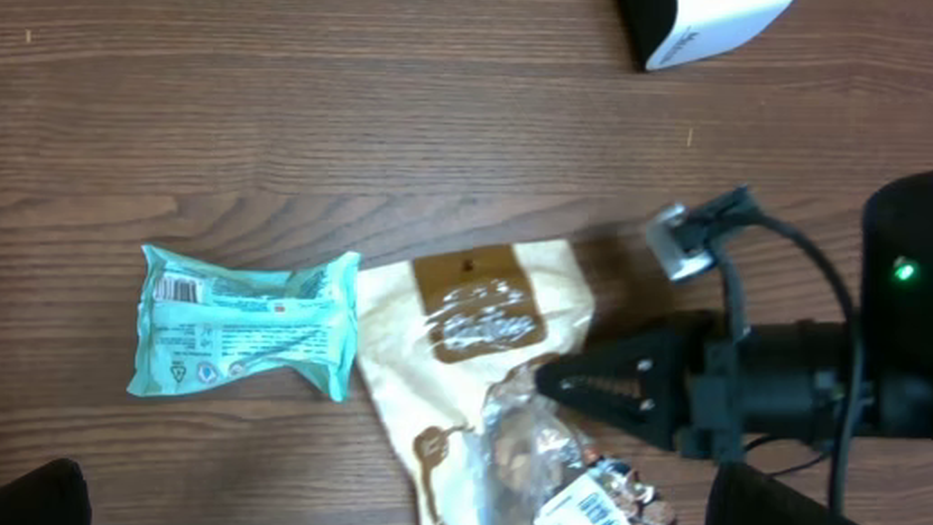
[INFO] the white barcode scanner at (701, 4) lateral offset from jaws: right: 0.186 meters
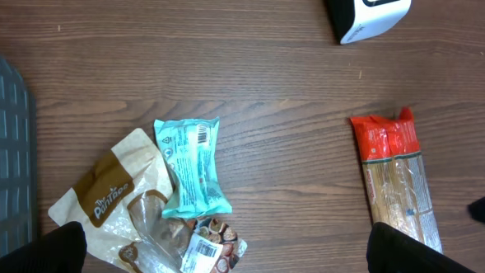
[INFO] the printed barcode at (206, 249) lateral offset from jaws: left: 0.019 meters
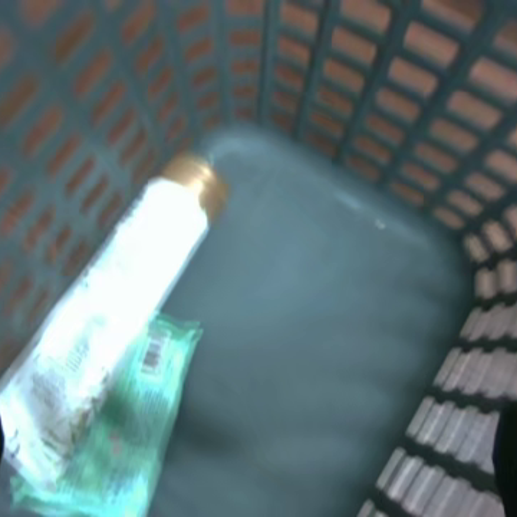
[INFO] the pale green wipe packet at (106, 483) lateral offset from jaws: left: 0.079 meters
